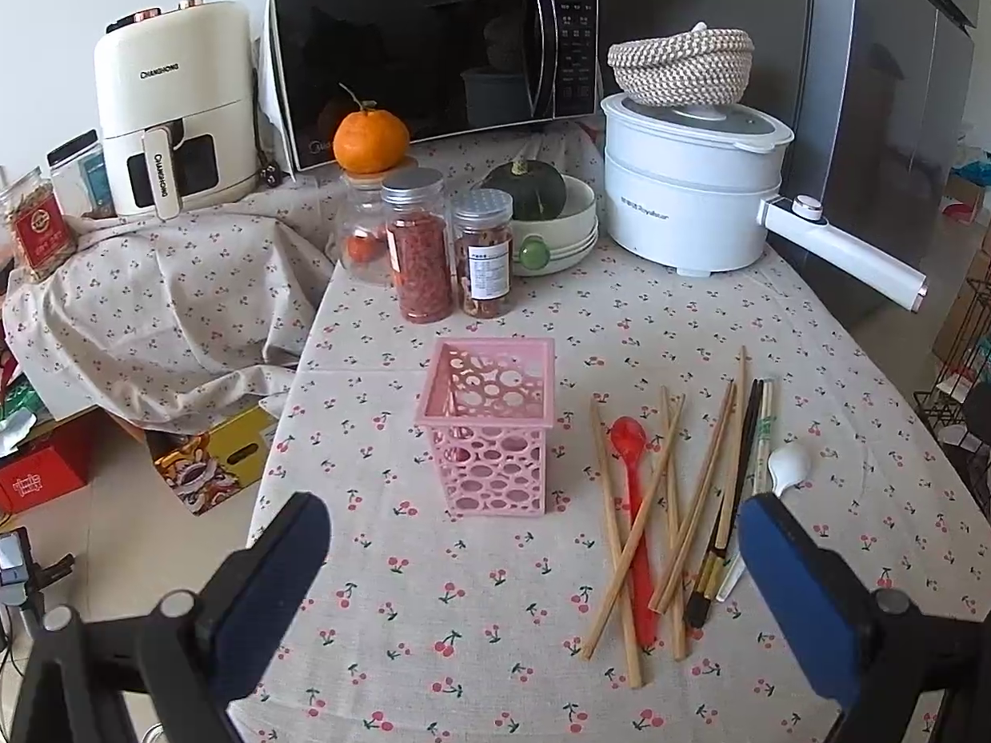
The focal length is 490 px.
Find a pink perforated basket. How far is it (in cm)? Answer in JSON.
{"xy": [480, 443], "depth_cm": 28.2}
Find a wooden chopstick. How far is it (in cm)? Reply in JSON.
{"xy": [657, 479], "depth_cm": 33.6}
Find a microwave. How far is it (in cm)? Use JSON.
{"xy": [457, 45], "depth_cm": 53.5}
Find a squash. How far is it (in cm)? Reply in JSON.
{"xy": [537, 190], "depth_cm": 51.6}
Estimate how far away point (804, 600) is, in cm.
7.4
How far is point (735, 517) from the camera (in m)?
0.316
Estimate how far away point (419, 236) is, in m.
0.429
